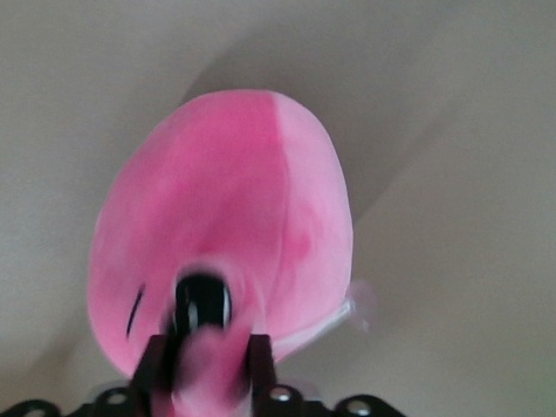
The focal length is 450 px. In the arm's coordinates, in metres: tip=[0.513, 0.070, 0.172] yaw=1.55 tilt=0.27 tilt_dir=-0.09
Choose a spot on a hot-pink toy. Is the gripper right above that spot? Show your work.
Hot-pink toy: pixel (225, 236)
Spot straight below the gripper: (209, 358)
Error right in the picture ≈ 0.005 m
Error up in the picture ≈ 0.022 m
Picture right, in the arm's axes = (cos(yaw), sin(yaw)) = (cos(1.55), sin(1.55)) = (0.021, 1.000)
Picture up, in the arm's axes = (-sin(yaw), cos(yaw)) = (-1.000, 0.021)
Move = error right × picture right + error up × picture up = 0.005 × (0.021, 1.000) + 0.022 × (-1.000, 0.021) = (-0.022, 0.005) m
Target = tip + move = (0.513, 0.070) + (-0.022, 0.005) = (0.491, 0.075) m
Distance to move = √((-0.022)² + 0.005²) = 0.023 m
Lined up (within 0.02 m)? 0.023 ≥ 0.02, so no
